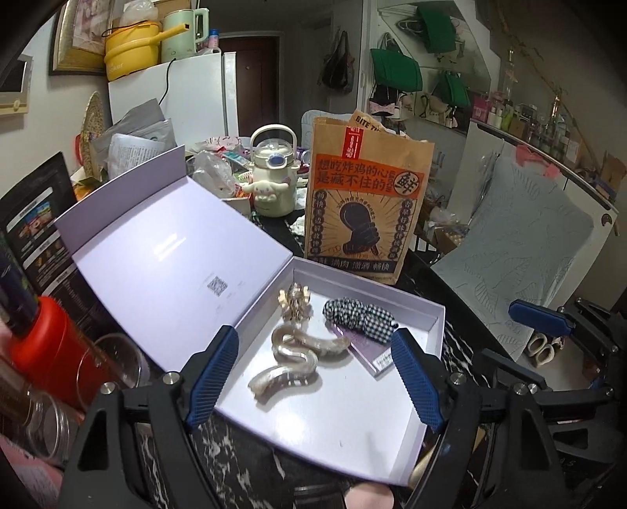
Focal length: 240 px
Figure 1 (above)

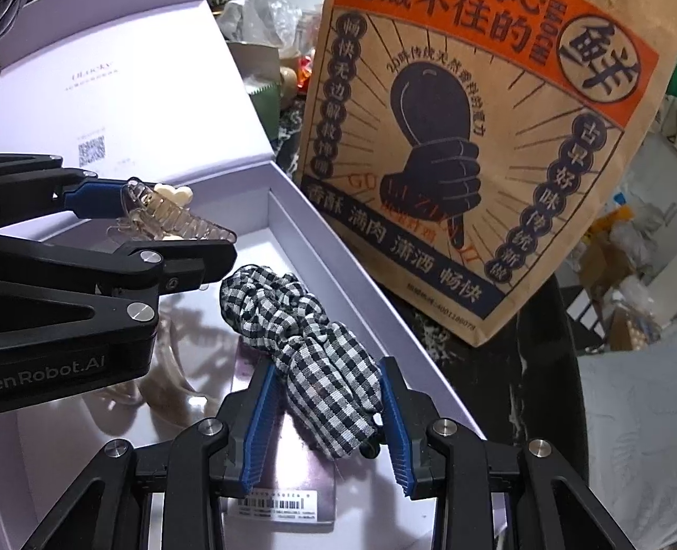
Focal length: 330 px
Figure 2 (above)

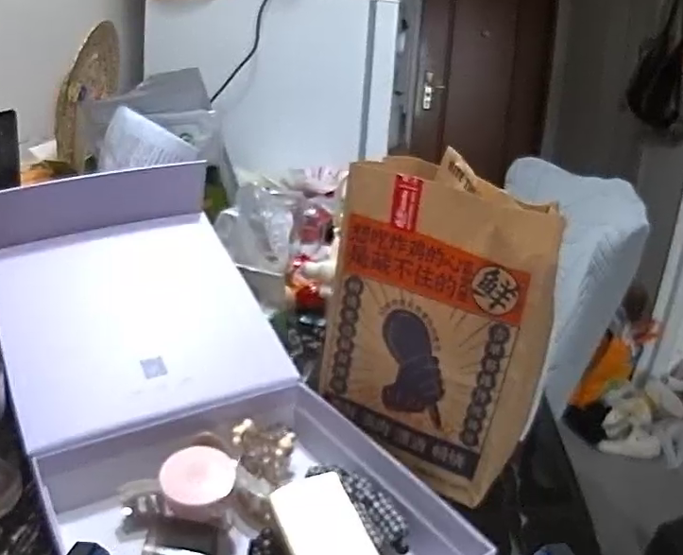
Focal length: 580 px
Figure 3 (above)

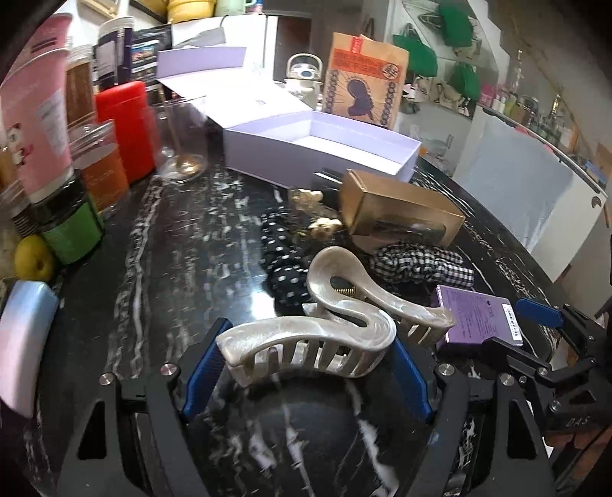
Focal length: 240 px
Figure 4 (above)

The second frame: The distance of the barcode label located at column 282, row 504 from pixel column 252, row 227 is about 0.173 m.
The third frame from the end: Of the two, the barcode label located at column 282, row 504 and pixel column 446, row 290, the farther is pixel column 446, row 290.
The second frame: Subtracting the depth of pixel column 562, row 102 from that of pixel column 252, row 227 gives 0.129 m.
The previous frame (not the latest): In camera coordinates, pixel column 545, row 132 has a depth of 3.827 m.
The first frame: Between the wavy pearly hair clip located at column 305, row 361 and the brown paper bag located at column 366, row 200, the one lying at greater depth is the brown paper bag.
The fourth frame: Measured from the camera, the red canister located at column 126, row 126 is 0.210 m away.
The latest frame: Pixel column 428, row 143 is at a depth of 1.833 m.
